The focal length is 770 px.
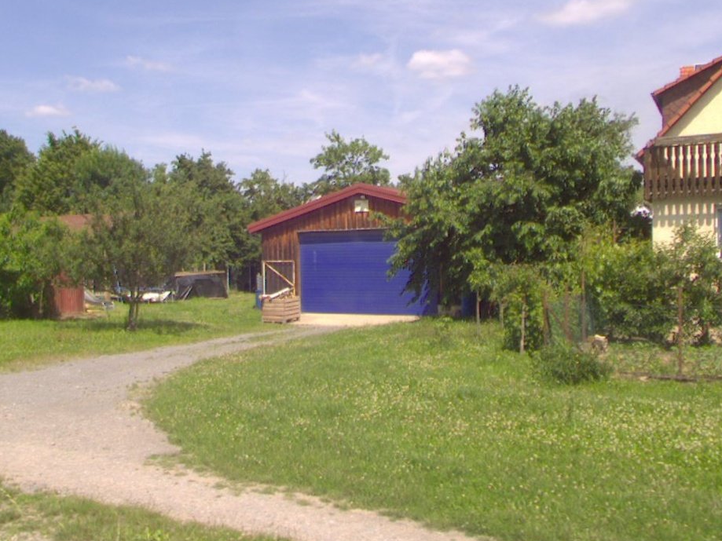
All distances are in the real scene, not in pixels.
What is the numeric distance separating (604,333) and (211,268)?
108ft

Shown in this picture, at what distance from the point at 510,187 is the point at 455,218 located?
197cm

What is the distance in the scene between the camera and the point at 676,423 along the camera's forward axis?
8.44m

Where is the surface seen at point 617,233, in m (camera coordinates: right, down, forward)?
(6.44, -0.91, 20.28)

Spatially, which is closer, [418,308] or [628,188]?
[628,188]

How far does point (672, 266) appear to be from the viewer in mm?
17032

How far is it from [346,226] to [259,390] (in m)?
20.6

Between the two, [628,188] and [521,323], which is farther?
[628,188]

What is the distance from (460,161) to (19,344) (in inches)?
542

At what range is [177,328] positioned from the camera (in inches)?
906

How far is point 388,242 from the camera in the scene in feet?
83.3

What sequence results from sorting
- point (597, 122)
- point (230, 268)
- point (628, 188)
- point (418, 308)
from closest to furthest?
point (628, 188) < point (597, 122) < point (418, 308) < point (230, 268)

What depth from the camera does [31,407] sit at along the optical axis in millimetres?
10548

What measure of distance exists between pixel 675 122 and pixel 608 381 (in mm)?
10782

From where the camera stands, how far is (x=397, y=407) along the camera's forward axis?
31.4ft

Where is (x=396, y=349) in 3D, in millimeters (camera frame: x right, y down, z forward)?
(693, 1536, 15870)

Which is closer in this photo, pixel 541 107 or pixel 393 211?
pixel 541 107

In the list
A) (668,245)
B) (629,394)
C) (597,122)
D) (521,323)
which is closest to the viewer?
(629,394)

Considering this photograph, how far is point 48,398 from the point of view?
1130 centimetres

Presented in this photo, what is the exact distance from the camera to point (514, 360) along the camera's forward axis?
13.8m

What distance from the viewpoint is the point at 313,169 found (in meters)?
62.9

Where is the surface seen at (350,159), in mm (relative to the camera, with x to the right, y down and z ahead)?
(-948, -8923, 64255)

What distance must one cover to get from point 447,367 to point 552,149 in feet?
37.2
